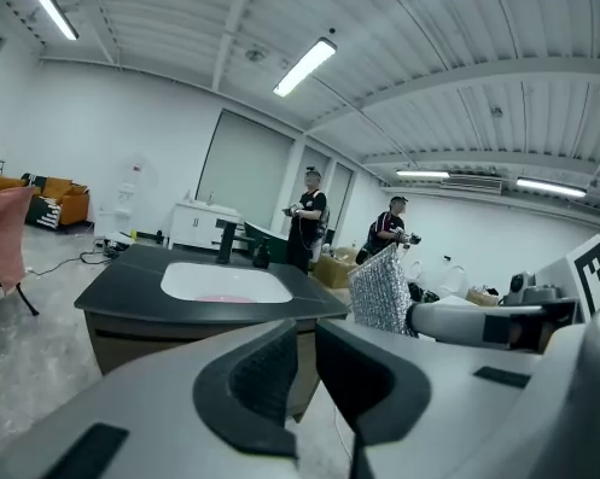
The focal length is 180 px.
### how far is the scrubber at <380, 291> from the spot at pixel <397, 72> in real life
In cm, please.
245.0cm

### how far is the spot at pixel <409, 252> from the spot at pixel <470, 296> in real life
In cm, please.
190.8cm

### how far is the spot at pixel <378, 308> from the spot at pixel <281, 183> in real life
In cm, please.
369.5cm

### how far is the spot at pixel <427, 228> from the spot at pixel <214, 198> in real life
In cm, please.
481.4cm

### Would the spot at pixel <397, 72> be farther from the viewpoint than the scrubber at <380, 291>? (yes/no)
Yes

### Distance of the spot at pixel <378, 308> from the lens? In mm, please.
147mm

